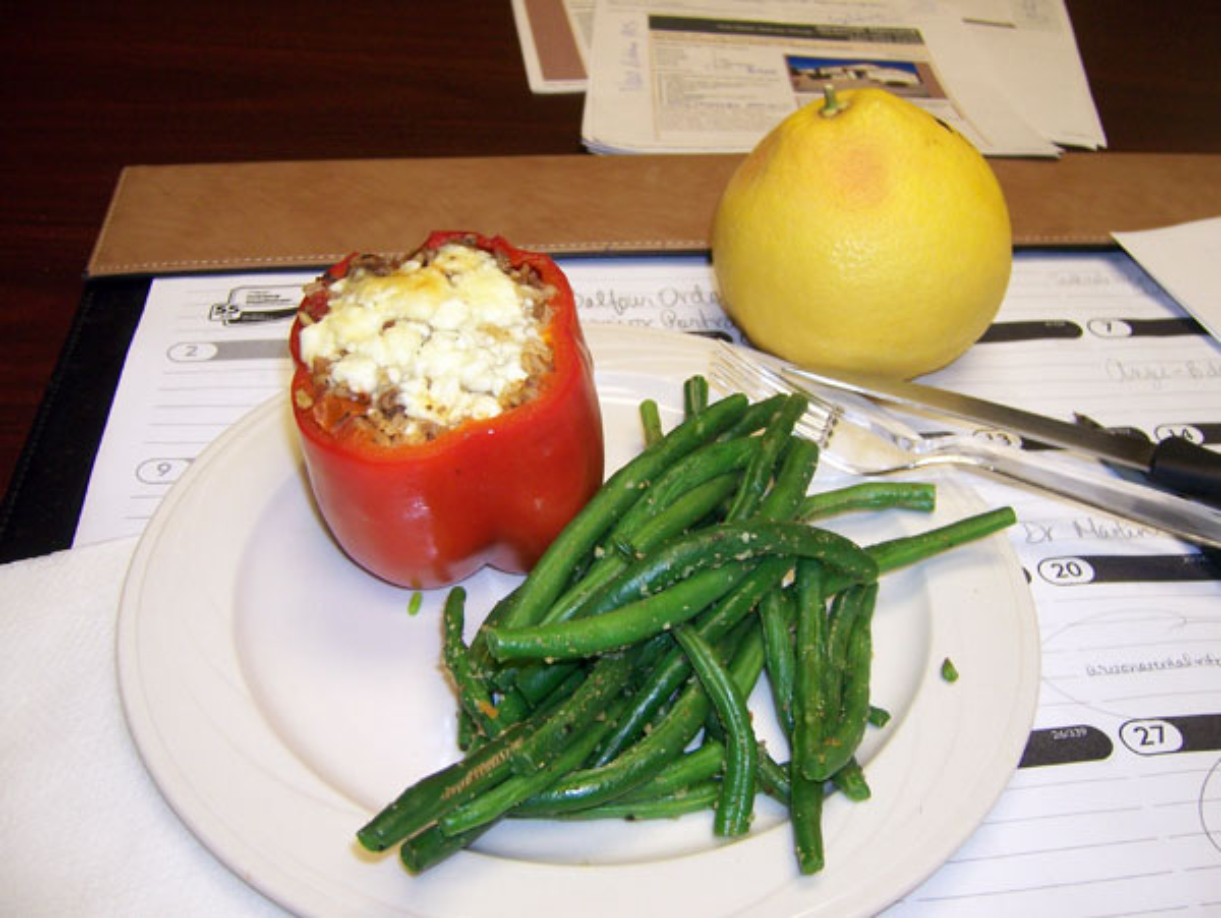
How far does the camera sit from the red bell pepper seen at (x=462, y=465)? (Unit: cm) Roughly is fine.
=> 43
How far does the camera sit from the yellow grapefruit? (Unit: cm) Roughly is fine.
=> 48
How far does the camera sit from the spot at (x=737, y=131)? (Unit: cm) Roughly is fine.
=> 66
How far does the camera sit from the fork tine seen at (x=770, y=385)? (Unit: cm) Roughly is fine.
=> 51
